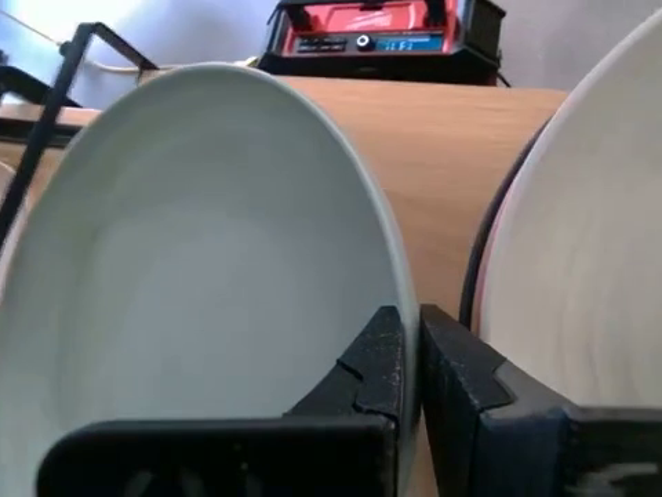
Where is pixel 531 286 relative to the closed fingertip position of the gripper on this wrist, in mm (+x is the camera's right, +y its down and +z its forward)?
(34, -9, 7)

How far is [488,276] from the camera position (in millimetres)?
111

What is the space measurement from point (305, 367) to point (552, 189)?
85mm

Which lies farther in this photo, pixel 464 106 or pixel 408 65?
pixel 408 65

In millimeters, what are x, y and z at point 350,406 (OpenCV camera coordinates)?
(3, 21, 60)

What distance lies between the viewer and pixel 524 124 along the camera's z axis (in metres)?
0.16

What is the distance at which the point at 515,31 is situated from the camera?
125.0 centimetres

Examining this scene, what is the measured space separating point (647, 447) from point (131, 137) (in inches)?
6.78

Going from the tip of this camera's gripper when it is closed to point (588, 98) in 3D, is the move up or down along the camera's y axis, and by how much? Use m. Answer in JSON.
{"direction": "up", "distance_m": 0.056}

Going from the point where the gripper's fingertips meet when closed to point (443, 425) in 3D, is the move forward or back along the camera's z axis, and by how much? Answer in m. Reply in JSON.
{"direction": "back", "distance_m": 0.031}

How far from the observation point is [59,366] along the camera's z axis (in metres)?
0.18

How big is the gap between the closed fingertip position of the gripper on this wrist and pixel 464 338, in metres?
0.03

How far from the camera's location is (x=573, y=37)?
3.885ft

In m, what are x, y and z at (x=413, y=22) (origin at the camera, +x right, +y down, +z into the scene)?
(0.166, -0.454, 0.890)

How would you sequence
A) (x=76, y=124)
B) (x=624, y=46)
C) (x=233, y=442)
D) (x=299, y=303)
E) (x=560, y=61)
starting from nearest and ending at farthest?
1. (x=233, y=442)
2. (x=624, y=46)
3. (x=299, y=303)
4. (x=76, y=124)
5. (x=560, y=61)

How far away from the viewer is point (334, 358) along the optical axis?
0.13 meters

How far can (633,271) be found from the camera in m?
0.11

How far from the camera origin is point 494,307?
110 millimetres

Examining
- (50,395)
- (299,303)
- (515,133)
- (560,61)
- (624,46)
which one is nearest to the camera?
(624,46)

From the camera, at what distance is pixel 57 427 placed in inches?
6.92

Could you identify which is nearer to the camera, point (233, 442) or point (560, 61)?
point (233, 442)

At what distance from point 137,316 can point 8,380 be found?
0.171 ft

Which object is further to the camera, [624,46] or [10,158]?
[10,158]

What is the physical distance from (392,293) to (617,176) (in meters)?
0.07

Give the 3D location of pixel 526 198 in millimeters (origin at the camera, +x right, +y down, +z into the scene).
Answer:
(50, -13, 110)

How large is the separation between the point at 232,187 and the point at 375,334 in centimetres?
8.6

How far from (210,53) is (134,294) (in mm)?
1687
